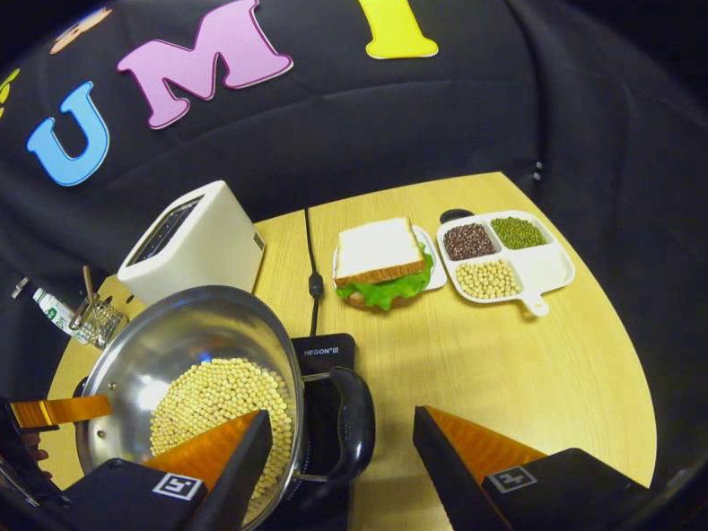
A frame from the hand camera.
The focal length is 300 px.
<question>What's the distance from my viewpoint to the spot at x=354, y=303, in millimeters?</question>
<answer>about 323 millimeters</answer>
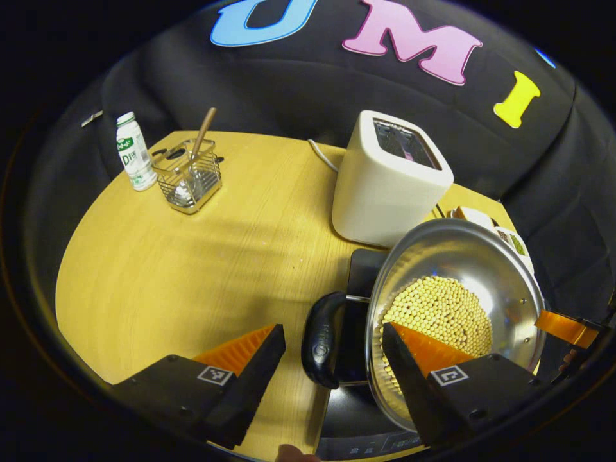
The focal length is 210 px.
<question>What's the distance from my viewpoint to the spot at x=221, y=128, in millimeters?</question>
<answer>about 563 millimeters</answer>
